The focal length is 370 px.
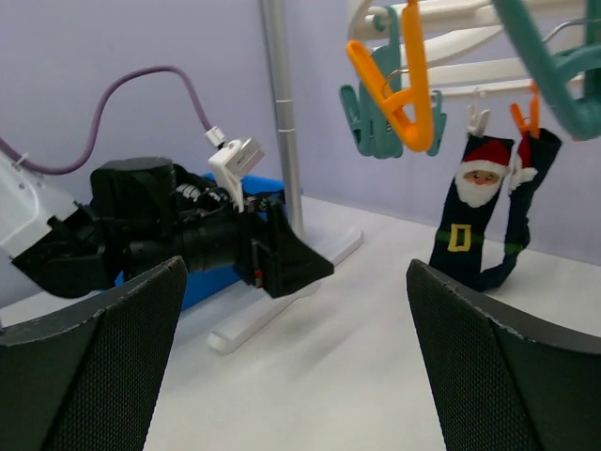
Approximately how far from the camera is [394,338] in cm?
46.4

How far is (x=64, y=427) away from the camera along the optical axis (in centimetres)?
7.6

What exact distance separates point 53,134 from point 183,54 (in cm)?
31.2

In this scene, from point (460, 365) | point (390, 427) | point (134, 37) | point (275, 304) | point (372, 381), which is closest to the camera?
point (460, 365)

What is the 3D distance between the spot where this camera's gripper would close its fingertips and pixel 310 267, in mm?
241

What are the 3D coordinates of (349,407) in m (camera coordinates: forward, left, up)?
(0.380, -0.050, -0.189)

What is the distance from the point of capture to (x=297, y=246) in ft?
1.213

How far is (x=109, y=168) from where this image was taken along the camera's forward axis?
31.8 centimetres

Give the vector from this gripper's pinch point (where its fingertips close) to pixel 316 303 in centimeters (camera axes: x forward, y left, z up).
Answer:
(40.2, -2.5, -9.9)

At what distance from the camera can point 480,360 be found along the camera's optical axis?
90 millimetres

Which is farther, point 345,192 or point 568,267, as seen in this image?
point 345,192

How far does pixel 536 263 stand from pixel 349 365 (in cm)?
36.2

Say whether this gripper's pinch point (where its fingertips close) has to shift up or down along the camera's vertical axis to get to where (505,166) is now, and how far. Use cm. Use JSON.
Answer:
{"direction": "up", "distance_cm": 8.9}

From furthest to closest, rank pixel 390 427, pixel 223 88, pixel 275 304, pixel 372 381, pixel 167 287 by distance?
pixel 223 88
pixel 275 304
pixel 372 381
pixel 390 427
pixel 167 287

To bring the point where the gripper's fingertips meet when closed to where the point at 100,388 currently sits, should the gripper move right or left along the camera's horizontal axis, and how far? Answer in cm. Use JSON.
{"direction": "left", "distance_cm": 4.6}

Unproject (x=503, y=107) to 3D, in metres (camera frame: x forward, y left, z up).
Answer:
(0.603, -0.334, 0.194)

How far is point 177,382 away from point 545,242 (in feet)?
1.997

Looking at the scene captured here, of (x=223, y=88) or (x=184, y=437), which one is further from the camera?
(x=223, y=88)

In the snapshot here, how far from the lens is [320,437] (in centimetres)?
35.4

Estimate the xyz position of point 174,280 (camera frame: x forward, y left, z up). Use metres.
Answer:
(0.137, 0.048, -0.021)

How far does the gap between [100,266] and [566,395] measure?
1.149ft

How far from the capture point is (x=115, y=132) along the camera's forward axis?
734mm

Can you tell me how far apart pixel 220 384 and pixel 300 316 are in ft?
0.486

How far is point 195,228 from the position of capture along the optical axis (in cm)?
36.0

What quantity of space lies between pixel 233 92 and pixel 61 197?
62.5 cm

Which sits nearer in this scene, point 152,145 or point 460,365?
point 460,365

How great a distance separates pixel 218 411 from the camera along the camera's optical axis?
0.396 meters
